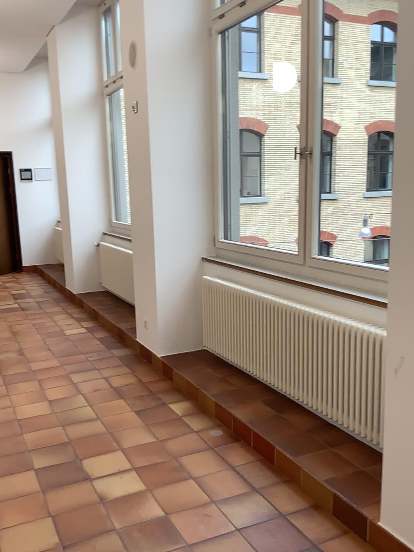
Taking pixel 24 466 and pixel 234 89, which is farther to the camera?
pixel 234 89

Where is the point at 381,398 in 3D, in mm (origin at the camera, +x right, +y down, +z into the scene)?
(802, 563, 2555)

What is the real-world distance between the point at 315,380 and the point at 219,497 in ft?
3.11

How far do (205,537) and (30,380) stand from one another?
248 centimetres

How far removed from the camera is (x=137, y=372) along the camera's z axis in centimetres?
460

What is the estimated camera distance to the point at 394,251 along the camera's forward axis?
2082mm

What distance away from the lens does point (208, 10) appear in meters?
4.39

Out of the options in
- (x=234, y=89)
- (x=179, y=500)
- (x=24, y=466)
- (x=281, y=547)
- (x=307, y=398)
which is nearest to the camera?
(x=281, y=547)

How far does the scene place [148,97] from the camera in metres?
4.50

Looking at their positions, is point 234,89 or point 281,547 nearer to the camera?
point 281,547

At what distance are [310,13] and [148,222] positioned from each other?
83.1 inches

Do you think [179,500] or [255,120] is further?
[255,120]

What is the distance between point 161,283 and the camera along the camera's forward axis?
4.71 meters

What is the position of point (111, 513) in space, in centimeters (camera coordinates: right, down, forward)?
(-46, 113, 264)

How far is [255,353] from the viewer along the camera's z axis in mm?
3982

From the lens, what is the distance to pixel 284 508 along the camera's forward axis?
8.73ft

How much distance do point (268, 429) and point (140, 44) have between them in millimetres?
3100

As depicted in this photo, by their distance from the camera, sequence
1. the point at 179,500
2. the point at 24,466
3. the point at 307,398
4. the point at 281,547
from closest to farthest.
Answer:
the point at 281,547 < the point at 179,500 < the point at 24,466 < the point at 307,398

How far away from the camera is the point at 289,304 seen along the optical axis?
3.44 metres

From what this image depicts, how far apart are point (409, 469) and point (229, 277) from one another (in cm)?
231

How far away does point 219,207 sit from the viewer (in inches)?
185

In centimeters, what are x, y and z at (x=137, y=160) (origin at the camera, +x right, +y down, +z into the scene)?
(-60, -100, 479)

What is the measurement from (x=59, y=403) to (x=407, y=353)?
2686mm
